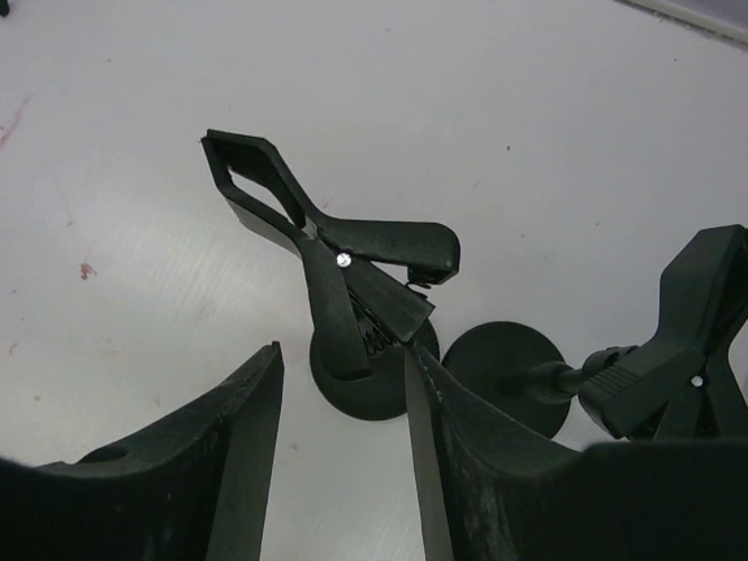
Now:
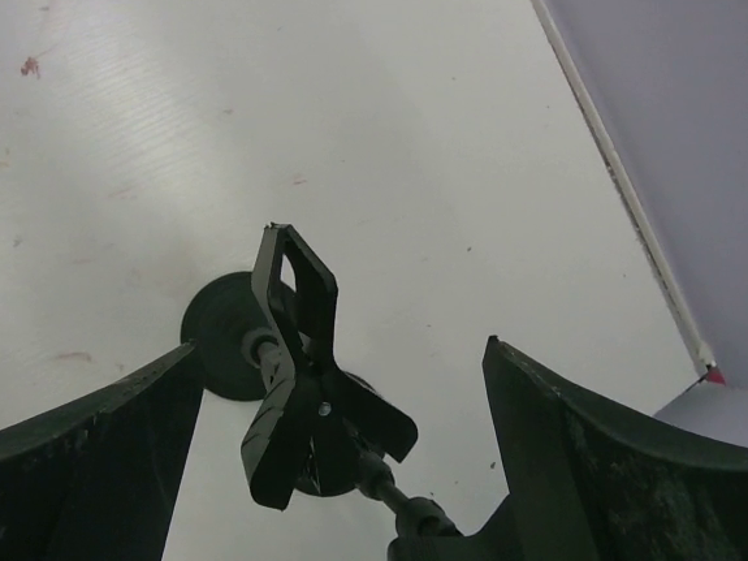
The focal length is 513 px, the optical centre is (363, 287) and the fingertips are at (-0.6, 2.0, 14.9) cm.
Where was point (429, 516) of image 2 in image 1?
[611, 354]
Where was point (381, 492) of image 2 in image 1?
[566, 384]
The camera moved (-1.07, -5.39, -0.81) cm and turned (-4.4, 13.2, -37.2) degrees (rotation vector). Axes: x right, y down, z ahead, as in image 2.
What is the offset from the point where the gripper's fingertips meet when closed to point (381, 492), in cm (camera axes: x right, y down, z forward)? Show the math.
Match in image 1: (566, 384)
Lens distortion: small
Corrected for the turn = (566, 384) rotated by (4.4, -13.2, 37.2) degrees = (364, 403)
Disparity in y = 403 - 492 = -89 px
Pixels from centre = 403 - 287 = 116 px
Depth = (focal length × move down - pixels from centre × move ahead) / disparity = (513 × (-5.39) - 116 × (-0.81)) / (-89) = (-2765.07 - (-93.96)) / (-89) = -2671.11 / (-89) = 30.0 cm
Right of the camera = (x - centre x) × depth / focal length = (381 - 363) × 30.0 / 513 = 1.1 cm
Down from the camera = (y - centre y) × depth / focal length = (492 - 287) × 30.0 / 513 = 12.0 cm
Offset = (right, down, depth) - fingertips = (1.1, 12.0, 30.0) - (-0.6, 2.0, 14.9) = (1.7, 10.0, 15.1) cm
Would closing now pinch that exact spot? no
